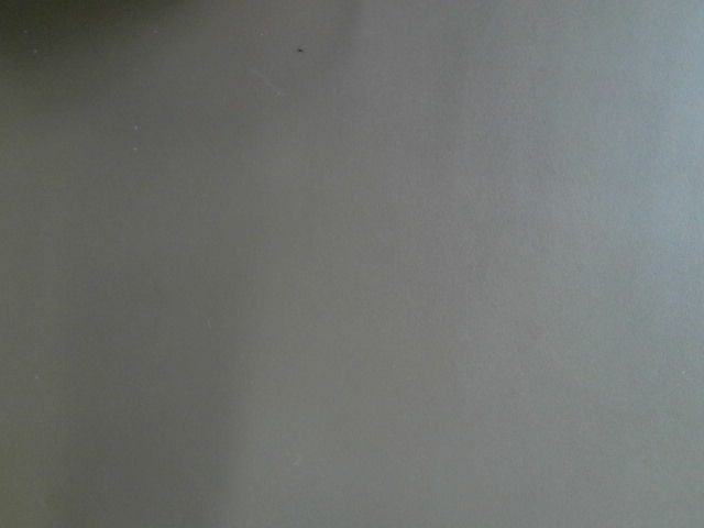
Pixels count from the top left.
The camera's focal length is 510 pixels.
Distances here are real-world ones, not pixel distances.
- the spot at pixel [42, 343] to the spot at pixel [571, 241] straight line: 12.0 in
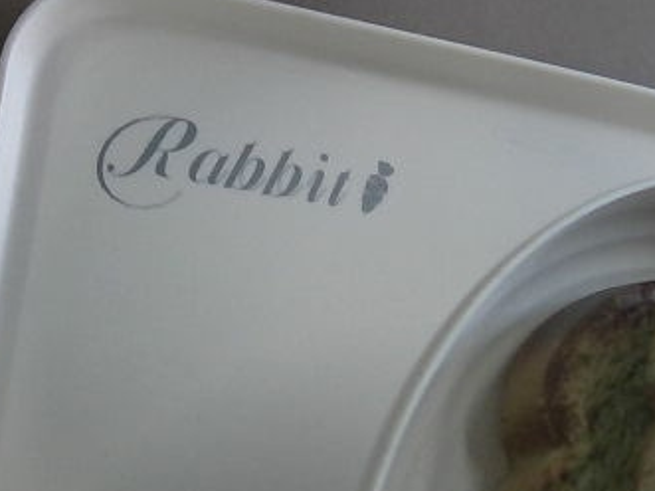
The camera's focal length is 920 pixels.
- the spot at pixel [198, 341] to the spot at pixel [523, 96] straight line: 5.2 in
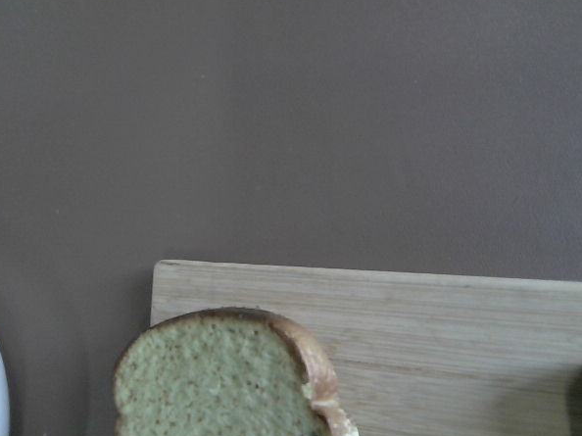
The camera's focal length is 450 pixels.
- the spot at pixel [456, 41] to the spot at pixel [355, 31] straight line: 1.9 in
